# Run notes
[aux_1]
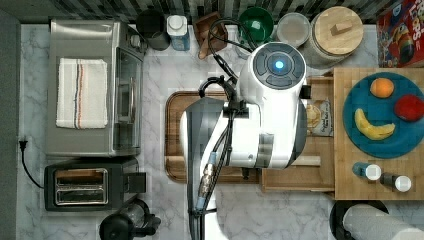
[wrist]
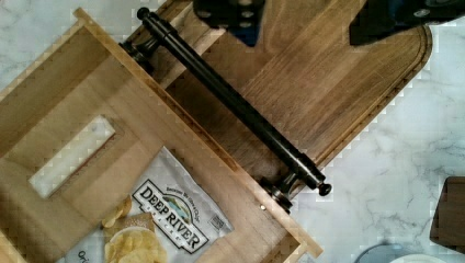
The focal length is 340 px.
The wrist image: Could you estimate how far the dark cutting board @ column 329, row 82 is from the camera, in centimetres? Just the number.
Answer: 45
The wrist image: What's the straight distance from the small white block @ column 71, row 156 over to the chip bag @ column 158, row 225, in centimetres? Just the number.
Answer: 13
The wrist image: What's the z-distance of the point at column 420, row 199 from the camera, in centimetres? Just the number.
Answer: 44
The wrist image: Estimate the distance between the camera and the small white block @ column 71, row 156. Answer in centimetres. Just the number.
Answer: 40
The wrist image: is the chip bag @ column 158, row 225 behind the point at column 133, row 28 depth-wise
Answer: nope
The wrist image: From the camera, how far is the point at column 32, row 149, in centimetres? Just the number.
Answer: 44
